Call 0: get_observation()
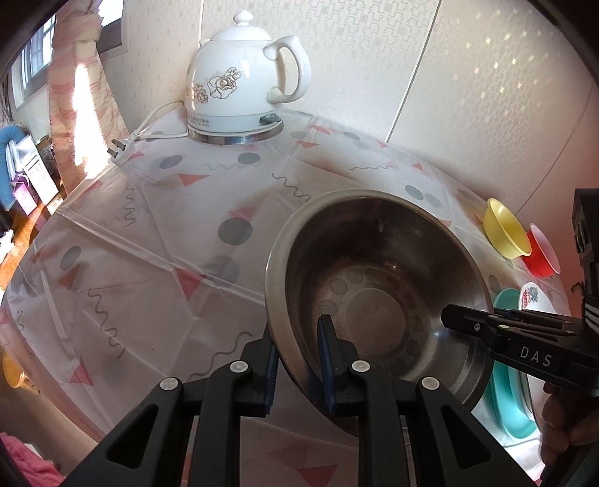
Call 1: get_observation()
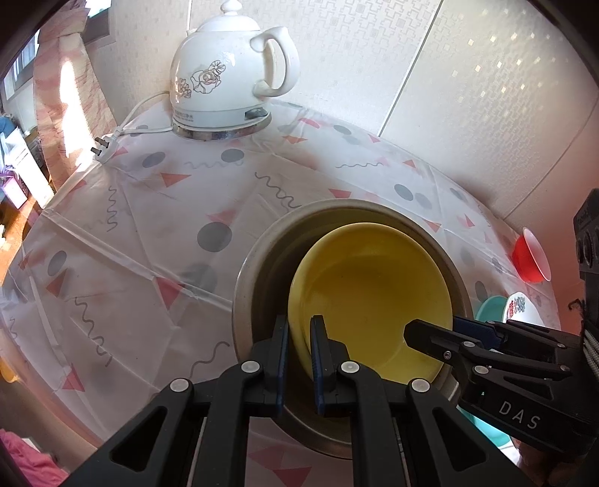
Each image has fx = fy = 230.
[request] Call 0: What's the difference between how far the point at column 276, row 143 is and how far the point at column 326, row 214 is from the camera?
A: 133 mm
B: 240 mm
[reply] A: 133 mm
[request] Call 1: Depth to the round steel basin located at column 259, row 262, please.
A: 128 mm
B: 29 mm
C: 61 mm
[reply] A: 128 mm
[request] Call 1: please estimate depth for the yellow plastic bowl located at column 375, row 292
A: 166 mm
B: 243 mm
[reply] A: 166 mm
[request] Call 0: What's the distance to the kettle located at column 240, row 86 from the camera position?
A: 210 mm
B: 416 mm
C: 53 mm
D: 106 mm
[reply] A: 210 mm
